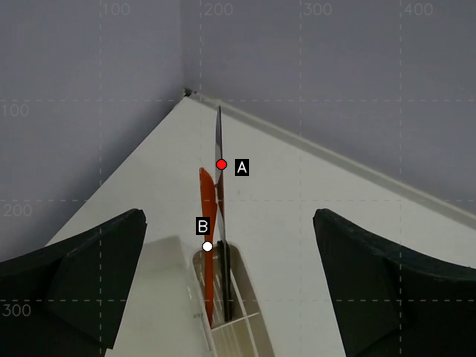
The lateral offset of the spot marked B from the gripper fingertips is 2.1cm left.
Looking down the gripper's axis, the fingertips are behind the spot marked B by 3.0cm.
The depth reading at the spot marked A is 19.7cm.
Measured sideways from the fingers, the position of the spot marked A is 0.7cm left.
